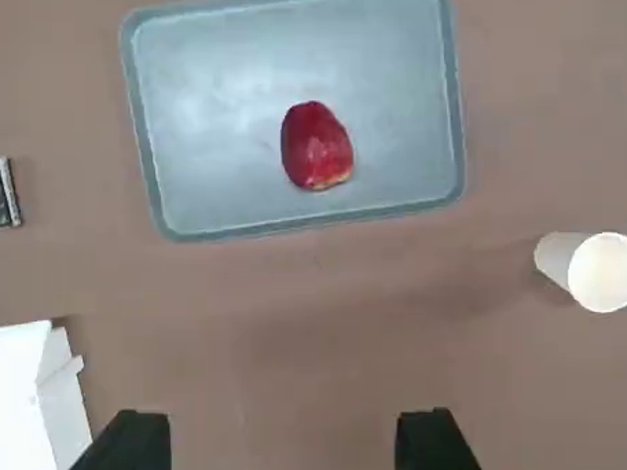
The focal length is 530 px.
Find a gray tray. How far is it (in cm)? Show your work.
Position in the image: (222, 68)
Opposite edges: (136, 131), (460, 85)
Size in pixels = √((460 − 136)² + (131 − 85)²) = 327 px
True size ≈ 35.4 cm
Distance = focal length × true size ÷ size in pixels = 530 × 35.4 ÷ 327 = 57.4 cm
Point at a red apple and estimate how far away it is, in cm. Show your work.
Position in the image: (316, 149)
Opposite edges: (300, 103), (328, 188)
Size in pixels = √((328 − 300)² + (188 − 103)²) = 89 px
True size ≈ 8.8 cm
Distance = focal length × true size ÷ size in pixels = 530 × 8.8 ÷ 89 = 52.4 cm
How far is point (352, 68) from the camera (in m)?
0.569
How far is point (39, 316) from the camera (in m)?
0.608
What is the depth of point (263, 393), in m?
0.631
